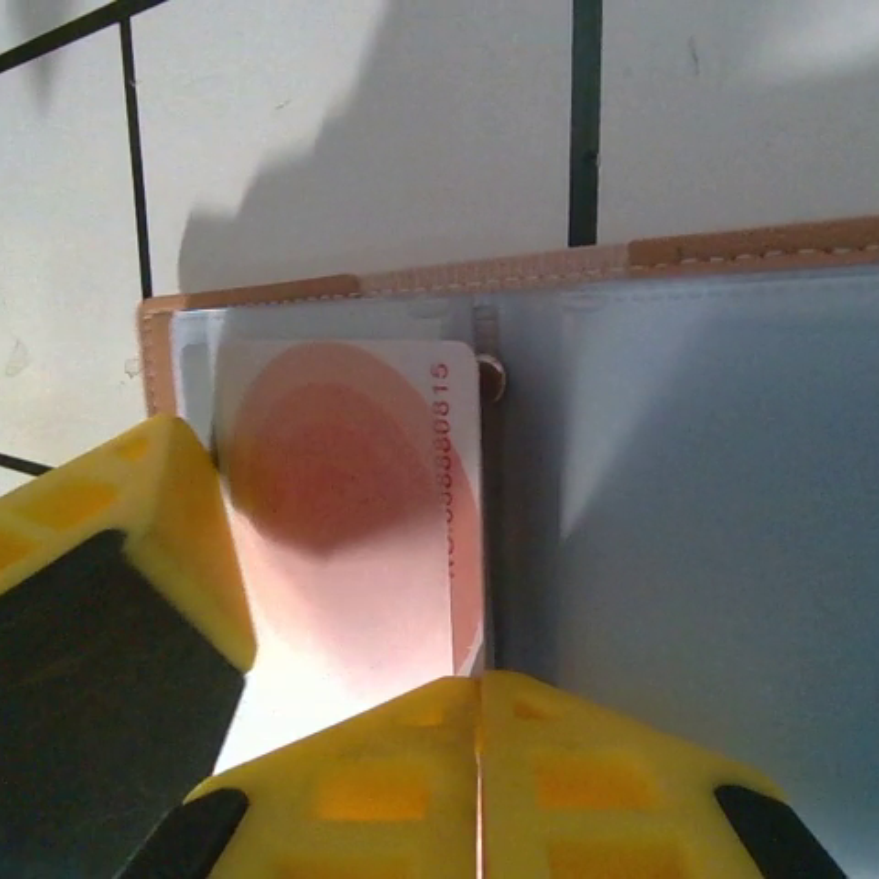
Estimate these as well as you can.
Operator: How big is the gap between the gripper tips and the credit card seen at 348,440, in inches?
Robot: 1.6
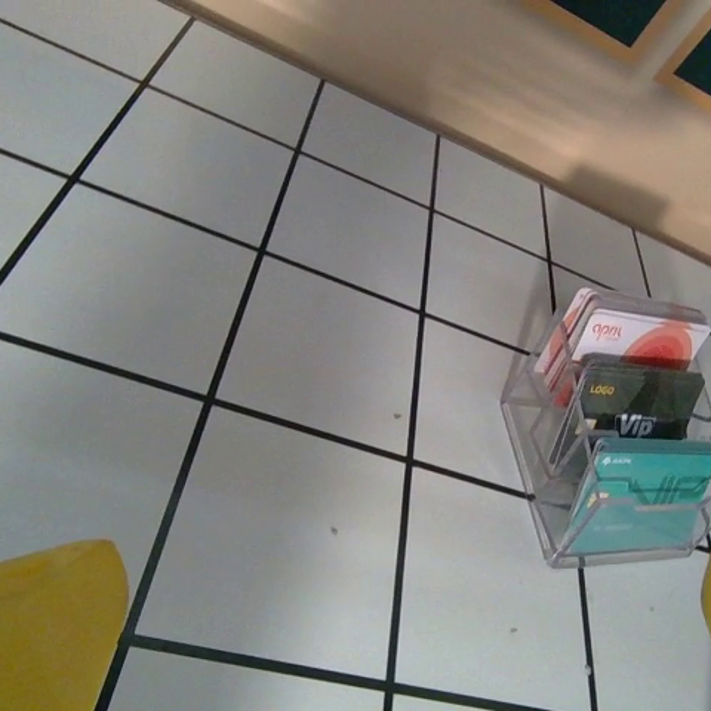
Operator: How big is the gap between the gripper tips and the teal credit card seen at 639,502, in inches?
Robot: 9.0
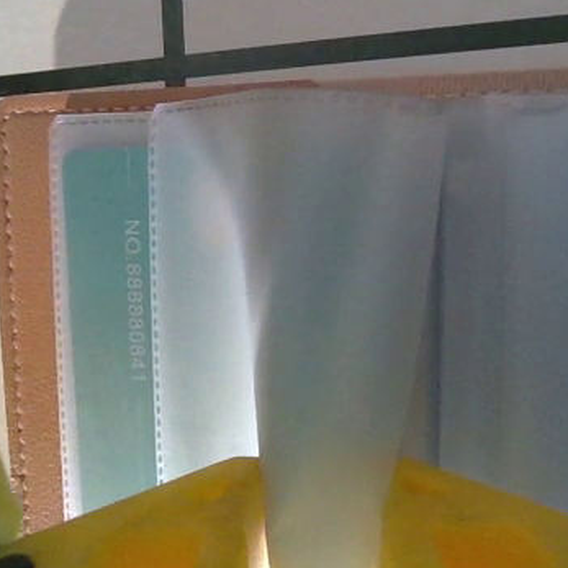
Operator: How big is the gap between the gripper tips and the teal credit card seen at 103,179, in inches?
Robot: 2.5
